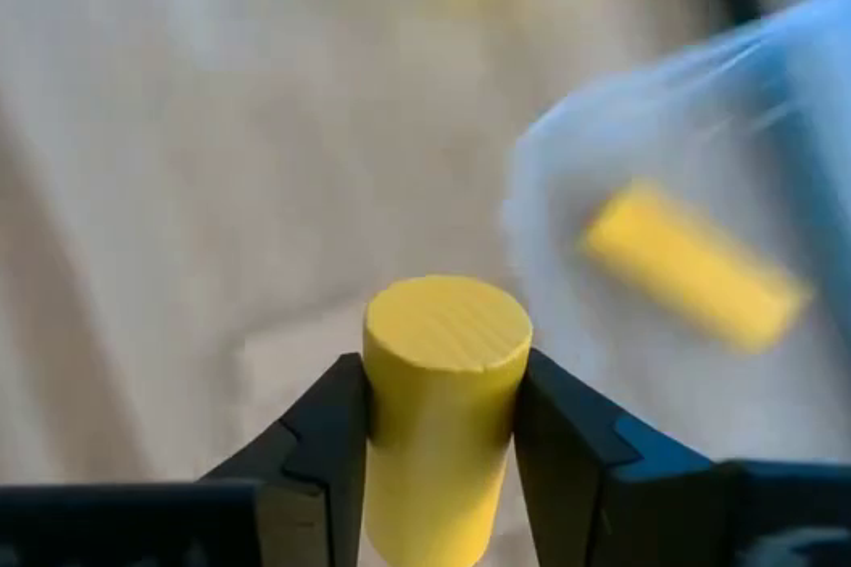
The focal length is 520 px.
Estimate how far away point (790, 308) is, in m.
0.220
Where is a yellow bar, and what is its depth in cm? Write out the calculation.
Position in the image: (655, 244)
Edge pixels: (604, 211), (785, 327)
Size in pixels = √((785 - 604)² + (327 - 211)²) = 215 px
True size ≈ 9.2 cm
Depth = focal length · true size / size in pixels = 520 · 9.2 / 215 = 22.3 cm
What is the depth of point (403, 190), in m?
0.246
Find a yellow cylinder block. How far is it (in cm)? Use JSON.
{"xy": [447, 326], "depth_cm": 8.9}
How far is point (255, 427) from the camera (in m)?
0.246
